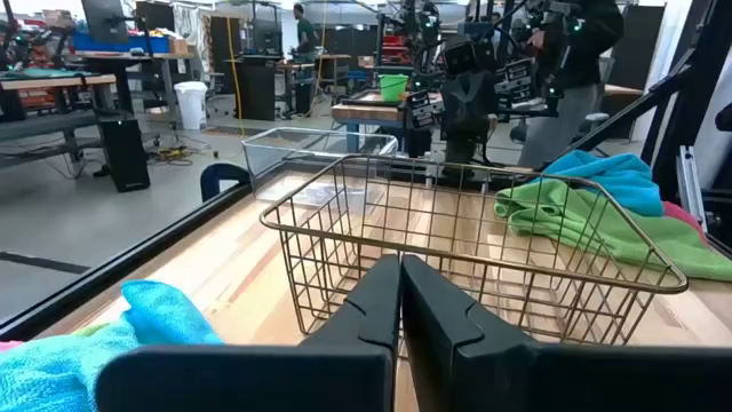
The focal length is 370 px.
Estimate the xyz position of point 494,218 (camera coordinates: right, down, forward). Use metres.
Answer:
(0.205, 0.014, 0.600)

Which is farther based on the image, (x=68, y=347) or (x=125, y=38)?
(x=125, y=38)

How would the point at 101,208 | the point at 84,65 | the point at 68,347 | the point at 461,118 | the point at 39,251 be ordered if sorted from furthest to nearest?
the point at 84,65
the point at 101,208
the point at 39,251
the point at 461,118
the point at 68,347

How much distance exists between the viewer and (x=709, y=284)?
0.432 m

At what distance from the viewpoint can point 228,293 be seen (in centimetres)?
39.6

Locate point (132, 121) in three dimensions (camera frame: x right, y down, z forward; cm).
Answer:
(-181.8, -67.2, 282.4)

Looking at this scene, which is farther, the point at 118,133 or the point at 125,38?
the point at 125,38

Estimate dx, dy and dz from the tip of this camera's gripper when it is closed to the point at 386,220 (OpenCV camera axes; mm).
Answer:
(17, -2, 467)

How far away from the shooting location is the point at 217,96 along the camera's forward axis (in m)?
5.577

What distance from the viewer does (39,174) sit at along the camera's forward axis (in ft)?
10.597

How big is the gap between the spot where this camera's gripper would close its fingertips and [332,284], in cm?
31.8

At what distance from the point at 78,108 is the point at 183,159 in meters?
0.949

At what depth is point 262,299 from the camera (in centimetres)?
39.0

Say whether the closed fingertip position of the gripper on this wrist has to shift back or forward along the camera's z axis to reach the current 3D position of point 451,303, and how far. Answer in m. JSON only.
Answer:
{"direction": "back", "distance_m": 0.036}

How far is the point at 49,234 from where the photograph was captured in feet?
7.495

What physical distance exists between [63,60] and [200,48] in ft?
7.328

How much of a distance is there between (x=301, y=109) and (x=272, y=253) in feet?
18.647

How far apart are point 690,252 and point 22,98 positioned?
4.148m

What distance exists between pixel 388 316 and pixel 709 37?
771mm

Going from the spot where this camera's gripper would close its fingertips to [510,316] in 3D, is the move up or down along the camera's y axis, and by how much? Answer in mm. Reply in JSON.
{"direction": "down", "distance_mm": 89}

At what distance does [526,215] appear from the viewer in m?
0.533

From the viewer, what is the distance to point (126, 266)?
1.384 feet

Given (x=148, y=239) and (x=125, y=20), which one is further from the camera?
(x=125, y=20)

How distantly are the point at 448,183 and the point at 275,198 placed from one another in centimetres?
33.4

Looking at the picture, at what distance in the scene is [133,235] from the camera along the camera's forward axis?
231.4 cm

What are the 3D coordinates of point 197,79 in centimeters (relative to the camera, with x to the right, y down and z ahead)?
(-253.5, -192.2, 545.5)

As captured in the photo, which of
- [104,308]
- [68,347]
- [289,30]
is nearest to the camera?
[68,347]
